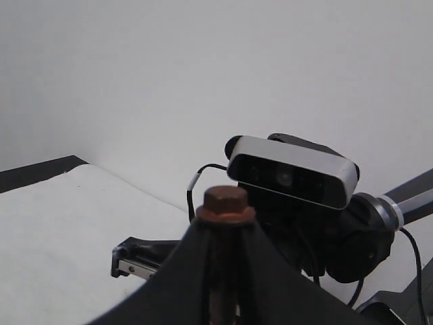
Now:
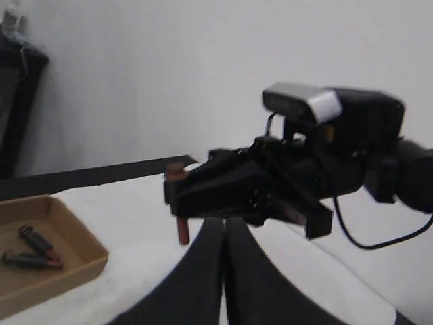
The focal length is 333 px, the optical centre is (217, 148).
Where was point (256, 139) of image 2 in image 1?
moved
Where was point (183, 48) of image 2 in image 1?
[52, 28]
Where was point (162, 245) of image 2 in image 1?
[44, 274]
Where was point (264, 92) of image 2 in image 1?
moved
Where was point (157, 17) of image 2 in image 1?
out of view
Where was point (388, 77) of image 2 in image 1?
[279, 57]
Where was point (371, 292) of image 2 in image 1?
hidden
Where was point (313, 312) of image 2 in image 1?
on the gripper
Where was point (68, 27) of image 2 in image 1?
out of view
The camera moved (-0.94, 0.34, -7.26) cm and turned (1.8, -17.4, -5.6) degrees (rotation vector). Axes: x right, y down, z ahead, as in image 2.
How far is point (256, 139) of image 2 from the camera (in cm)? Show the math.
Same point in image 1: it moved, so can't triangulate
Estimated depth ≈ 29.2 cm
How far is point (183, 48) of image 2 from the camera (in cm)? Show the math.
Same point in image 1: (52, 28)
Lens distortion: small
Without the rotation = (52, 28) rotated by (-1.8, 17.4, 5.6) degrees = (176, 40)
Shift in y = 40 − 48 = -8 px, too small to triangulate
Estimated depth ≈ 96.6 cm
